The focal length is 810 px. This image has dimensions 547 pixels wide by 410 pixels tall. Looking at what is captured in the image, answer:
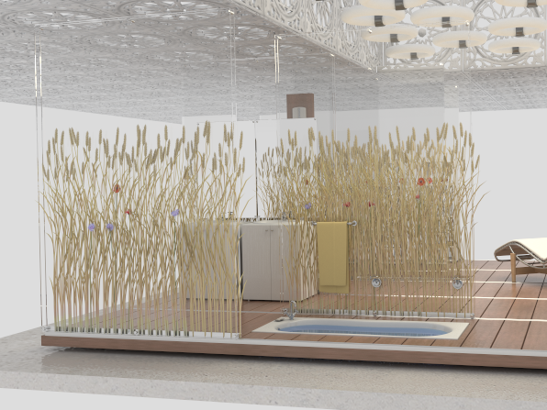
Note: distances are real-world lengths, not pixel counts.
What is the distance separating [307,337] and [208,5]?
10.0 feet

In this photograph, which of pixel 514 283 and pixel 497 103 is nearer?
pixel 514 283

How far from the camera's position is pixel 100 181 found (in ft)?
22.5

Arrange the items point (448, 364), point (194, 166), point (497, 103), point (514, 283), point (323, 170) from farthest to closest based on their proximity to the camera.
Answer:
point (497, 103), point (514, 283), point (323, 170), point (194, 166), point (448, 364)

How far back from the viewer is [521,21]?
9.31 m

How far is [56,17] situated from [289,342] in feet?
12.3

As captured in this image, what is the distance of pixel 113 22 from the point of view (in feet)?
22.2

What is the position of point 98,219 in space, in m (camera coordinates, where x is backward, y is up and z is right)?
(-6.87, -0.12, -1.44)

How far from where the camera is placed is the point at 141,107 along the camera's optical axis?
21.9ft

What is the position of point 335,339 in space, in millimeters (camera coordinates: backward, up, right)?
(-6334, -1049, 483)

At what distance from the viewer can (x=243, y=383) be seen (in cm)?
574

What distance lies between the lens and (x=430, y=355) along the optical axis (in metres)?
5.93

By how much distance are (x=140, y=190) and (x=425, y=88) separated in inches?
103

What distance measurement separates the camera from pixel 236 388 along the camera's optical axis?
5.73 meters

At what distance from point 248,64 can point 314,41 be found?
5.64ft

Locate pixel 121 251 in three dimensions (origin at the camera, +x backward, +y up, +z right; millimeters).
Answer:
(-6799, -383, -1241)

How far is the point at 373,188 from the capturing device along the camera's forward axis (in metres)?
7.29

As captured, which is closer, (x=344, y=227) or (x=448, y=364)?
(x=448, y=364)

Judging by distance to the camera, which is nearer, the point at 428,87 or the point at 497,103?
the point at 428,87

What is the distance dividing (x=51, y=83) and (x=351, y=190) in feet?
9.02

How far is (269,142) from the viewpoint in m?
8.96

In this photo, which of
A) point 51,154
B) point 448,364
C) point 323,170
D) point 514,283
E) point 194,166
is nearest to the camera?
point 448,364

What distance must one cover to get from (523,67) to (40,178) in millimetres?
7438
